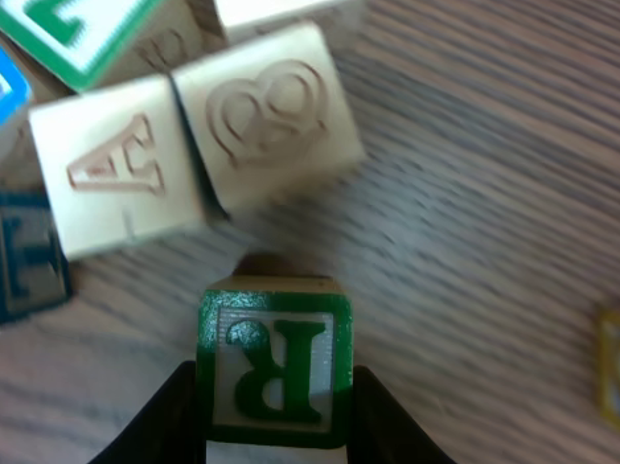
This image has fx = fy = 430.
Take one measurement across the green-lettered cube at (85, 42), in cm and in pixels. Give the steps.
True span ~ 4.0 cm
Opposite edges: (15, 42), (201, 42)
Span in the image = 201 - 15 = 186 px
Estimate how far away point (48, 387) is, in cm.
11.5
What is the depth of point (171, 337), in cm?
11.4
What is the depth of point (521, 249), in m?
0.113
